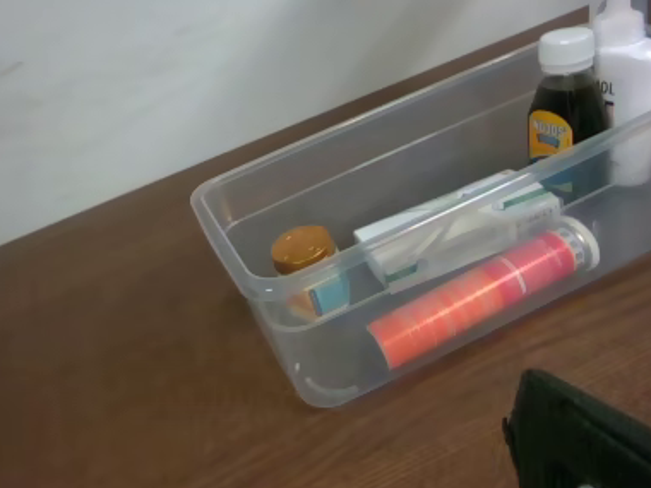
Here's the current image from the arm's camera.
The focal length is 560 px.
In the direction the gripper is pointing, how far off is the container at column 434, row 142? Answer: ~11.9 inches
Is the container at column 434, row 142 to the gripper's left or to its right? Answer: Right
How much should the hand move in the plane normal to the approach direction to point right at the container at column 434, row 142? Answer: 5.3 inches right and 2.3 inches down
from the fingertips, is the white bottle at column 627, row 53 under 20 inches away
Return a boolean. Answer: True
